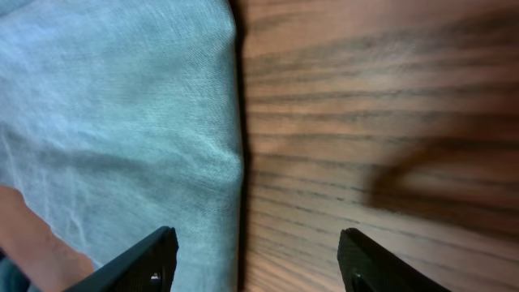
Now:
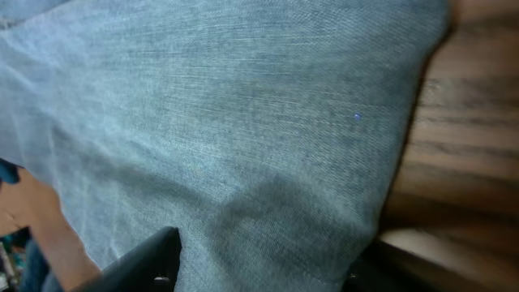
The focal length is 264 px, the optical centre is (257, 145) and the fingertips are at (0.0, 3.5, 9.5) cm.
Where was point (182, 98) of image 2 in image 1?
[107, 90]
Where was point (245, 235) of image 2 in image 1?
[169, 179]
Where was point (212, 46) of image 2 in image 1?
[121, 49]
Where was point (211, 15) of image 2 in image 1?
[114, 26]
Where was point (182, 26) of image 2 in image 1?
[97, 35]
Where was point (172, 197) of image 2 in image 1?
[116, 168]
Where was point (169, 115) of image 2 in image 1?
[101, 105]
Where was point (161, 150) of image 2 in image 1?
[102, 134]
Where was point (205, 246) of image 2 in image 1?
[142, 195]
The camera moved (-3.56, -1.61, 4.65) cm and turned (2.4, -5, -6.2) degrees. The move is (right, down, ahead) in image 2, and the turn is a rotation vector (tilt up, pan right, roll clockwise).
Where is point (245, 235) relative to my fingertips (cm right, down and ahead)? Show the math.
Match in image 1: (169, 179)
Lens distortion: small
With the camera's turn undone = (169, 179) rotated by (-2.4, 5, 6.2) degrees = (190, 181)
Parallax in x = 190 - 245 = -55 px
Pixels from centre = 190 - 257 = -67 px
Depth = (focal length * move right - pixels from centre * move ahead) / parallax = (264 * (-3.56) - (-67) * 4.65) / (-55) = (-939.84 - (-311.55)) / (-55) = -628.29 / (-55) = 11.4 cm
Right of the camera = (x - centre x) * depth / focal length = (245 - 257) * 11.4 / 264 = -0.5 cm
Down from the camera = (y - centre y) * depth / focal length = (235 - 145) * 11.4 / 264 = 3.9 cm
From the fingertips = (right, down, depth) - fingertips = (-0.5, 3.9, 11.4) - (0.0, 3.5, 9.5) = (-0.5, 0.4, 1.9) cm
Between the fingers? no
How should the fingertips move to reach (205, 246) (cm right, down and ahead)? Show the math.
Match in image 1: (142, 195)
Lens distortion: small
With the camera's turn undone = (142, 195) rotated by (-2.4, 5, 6.2) degrees = (163, 193)
Parallax in y = 193 - 246 = -53 px
Pixels from centre = 193 - 145 = 48 px
Depth = (focal length * move down - pixels from centre * move ahead) / parallax = (264 * (-1.61) - 48 * 4.65) / (-53) = (-425.04 - 223.2) / (-53) = -648.24 / (-53) = 12.2 cm
Right of the camera = (x - centre x) * depth / focal length = (205 - 257) * 12.2 / 264 = -2.4 cm
Down from the camera = (y - centre y) * depth / focal length = (246 - 145) * 12.2 / 264 = 4.7 cm
From the fingertips = (right, down, depth) - fingertips = (-2.4, 4.7, 12.2) - (0.0, 3.5, 9.5) = (-2.4, 1.2, 2.7) cm
Between the fingers? no
